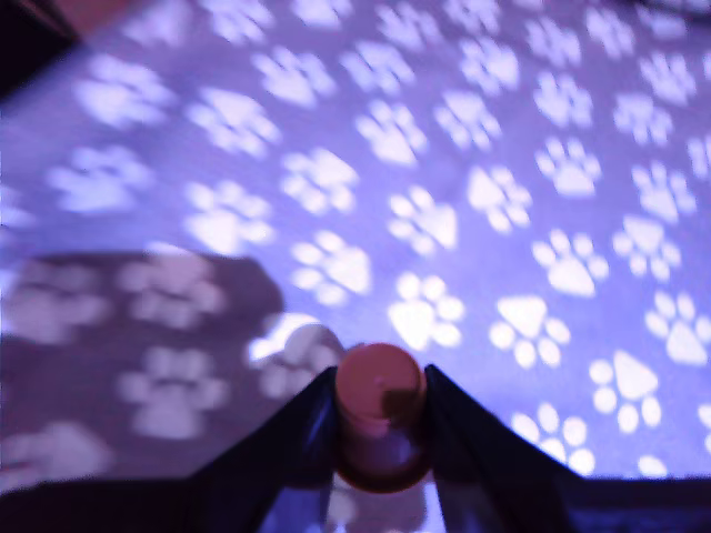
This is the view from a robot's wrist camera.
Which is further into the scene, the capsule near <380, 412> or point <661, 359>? Point <661, 359>.
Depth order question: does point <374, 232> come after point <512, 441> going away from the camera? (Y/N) Y.
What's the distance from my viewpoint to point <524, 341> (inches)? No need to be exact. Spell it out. Eight inches.
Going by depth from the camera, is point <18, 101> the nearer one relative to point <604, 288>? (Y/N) Y.
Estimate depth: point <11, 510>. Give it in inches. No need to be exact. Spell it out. Two inches.
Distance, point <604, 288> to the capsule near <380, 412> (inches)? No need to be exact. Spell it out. Six inches.
